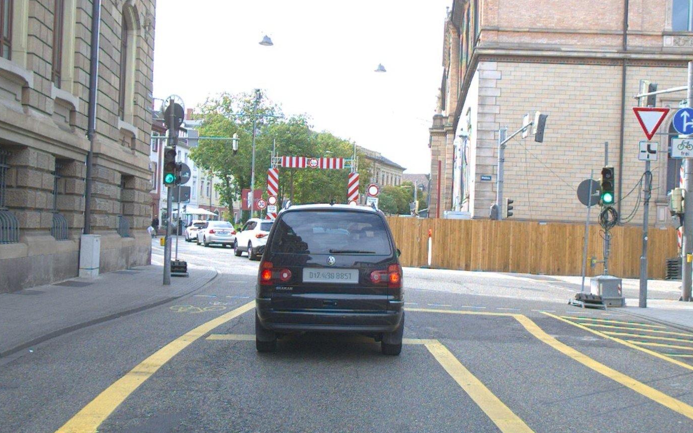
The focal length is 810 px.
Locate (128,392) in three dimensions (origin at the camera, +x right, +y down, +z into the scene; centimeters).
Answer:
(-194, 150, 719)

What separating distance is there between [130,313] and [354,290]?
19.4ft

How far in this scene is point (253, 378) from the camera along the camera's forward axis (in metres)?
7.91

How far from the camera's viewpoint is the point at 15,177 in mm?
15897

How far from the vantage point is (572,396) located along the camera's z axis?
7.57m

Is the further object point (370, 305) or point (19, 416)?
point (370, 305)

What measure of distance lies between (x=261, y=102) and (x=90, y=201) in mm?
51999

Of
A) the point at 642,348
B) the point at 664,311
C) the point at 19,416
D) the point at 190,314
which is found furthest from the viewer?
the point at 664,311

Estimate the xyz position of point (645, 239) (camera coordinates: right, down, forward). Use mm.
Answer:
(11987, 876, 32504)

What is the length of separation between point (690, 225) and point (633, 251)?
458 inches

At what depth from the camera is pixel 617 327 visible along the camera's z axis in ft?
45.2

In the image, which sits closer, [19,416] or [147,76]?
[19,416]

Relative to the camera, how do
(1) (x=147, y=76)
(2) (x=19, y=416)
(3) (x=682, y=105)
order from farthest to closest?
1. (1) (x=147, y=76)
2. (3) (x=682, y=105)
3. (2) (x=19, y=416)

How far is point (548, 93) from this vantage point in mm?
38146

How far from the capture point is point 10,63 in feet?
48.0

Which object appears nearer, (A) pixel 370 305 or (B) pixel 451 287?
(A) pixel 370 305

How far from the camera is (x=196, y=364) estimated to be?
8595 mm

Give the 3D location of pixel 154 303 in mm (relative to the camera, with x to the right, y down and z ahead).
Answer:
(-3492, 1512, 14658)

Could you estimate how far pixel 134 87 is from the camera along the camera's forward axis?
25.2 meters

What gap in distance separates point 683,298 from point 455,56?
4796cm

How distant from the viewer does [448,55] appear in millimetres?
79488

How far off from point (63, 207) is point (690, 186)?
15.8 m

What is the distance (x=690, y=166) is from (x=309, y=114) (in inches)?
1907
